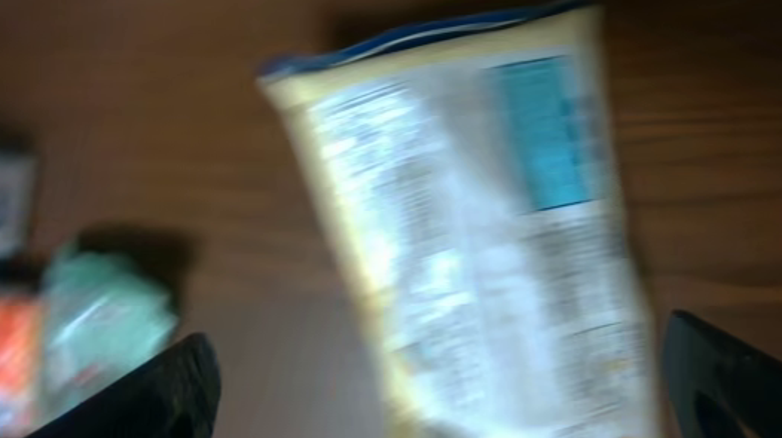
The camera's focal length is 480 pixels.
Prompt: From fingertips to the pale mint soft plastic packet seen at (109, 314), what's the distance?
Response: around 0.208 m

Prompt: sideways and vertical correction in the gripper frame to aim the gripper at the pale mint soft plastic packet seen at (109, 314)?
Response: 0.155 m to the left; 0.080 m down

